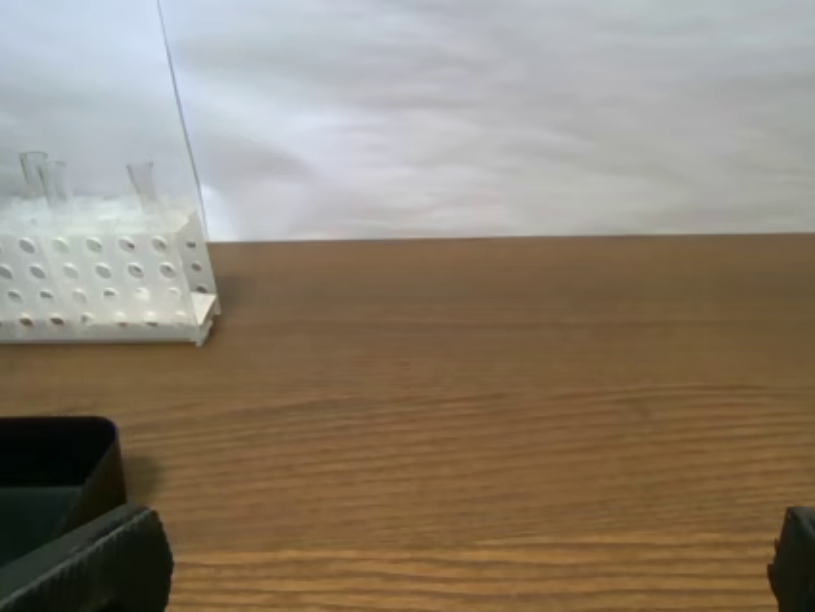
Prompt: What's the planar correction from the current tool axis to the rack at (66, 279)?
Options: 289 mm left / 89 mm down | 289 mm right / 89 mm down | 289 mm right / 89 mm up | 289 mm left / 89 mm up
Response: 289 mm left / 89 mm down

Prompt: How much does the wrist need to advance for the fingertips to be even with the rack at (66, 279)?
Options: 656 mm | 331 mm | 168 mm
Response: 331 mm

